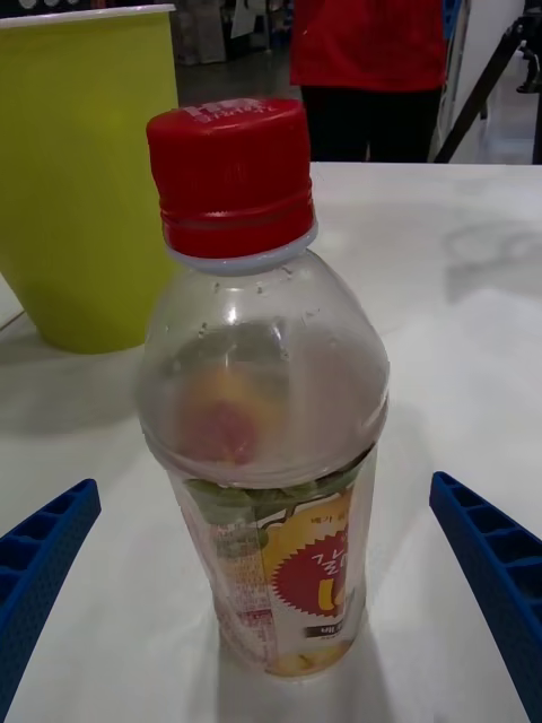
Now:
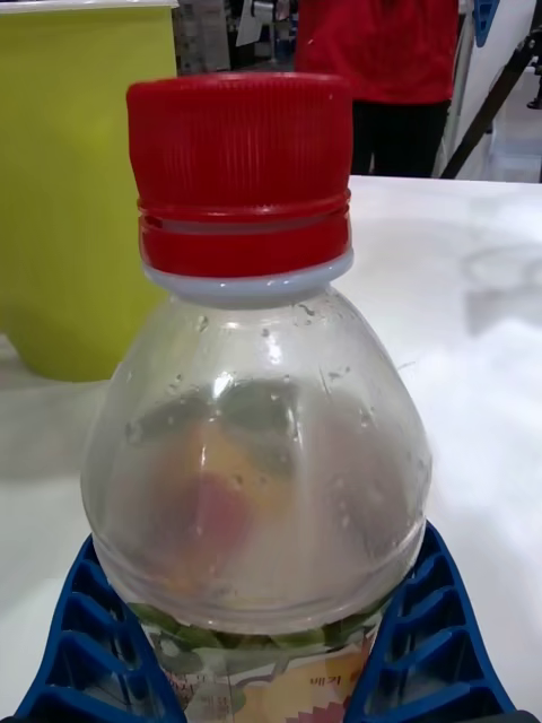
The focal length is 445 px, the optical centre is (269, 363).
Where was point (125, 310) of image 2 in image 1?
[137, 286]
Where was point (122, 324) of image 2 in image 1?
[134, 300]
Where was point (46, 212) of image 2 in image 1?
[67, 198]
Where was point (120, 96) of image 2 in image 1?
[129, 94]
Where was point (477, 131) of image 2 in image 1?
[467, 117]
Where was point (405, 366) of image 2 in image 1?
[389, 332]
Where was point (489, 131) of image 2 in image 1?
[483, 117]
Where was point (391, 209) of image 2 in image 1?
[381, 193]
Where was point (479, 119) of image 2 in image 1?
[469, 105]
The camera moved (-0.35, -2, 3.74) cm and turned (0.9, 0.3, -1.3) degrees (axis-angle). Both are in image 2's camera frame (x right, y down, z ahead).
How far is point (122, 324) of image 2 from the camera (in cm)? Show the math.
Match in image 1: (134, 300)
Lens distortion: small
With the camera's turn undone = (134, 300) rotated by (-0.9, -0.3, 1.3) degrees = (133, 304)
Shift in y = 304 − 324 = -20 px
Pixels from centre = 304 − 363 = -59 px
Depth = (focal length × move down − pixels from centre × move ahead) ÷ shift = (445 × (-2) − (-59) × 3.74) ÷ (-20) = (-890 − (-220.66)) ÷ (-20) = -669.34 ÷ (-20) = 33.5 cm
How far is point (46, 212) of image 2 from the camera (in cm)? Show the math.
Match in image 1: (67, 198)
Lens distortion: small
With the camera's turn undone = (67, 198) rotated by (-0.9, -0.3, 1.3) degrees = (69, 201)
Shift in x = 69 − 46 = 23 px
Pixels from centre = 69 − 269 = -200 px
Depth = (focal length × move right − pixels from centre × move ahead) ÷ shift = (445 × (-0.35) − (-200) × 3.74) ÷ 23 = (-155.75 − (-748)) ÷ 23 = 592.25 ÷ 23 = 25.8 cm
